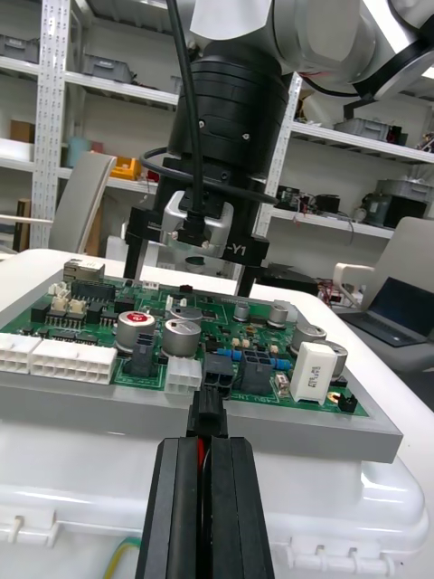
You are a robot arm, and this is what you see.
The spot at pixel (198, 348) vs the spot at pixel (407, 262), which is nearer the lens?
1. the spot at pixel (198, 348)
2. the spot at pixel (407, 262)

1. the spot at pixel (198, 348)

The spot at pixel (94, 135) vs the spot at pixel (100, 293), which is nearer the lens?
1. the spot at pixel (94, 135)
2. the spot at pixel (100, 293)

2. the spot at pixel (100, 293)

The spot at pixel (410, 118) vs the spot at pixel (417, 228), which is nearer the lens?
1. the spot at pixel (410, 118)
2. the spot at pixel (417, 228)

2. the spot at pixel (417, 228)

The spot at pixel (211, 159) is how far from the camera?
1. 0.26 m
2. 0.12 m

1. 0.26 m

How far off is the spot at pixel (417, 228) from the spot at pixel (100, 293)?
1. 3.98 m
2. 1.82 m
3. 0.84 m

2. 1.82 m

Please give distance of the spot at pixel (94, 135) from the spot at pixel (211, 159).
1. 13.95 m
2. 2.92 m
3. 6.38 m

2. 2.92 m

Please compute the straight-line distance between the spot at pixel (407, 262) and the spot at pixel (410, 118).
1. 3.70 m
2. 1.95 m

2. 1.95 m

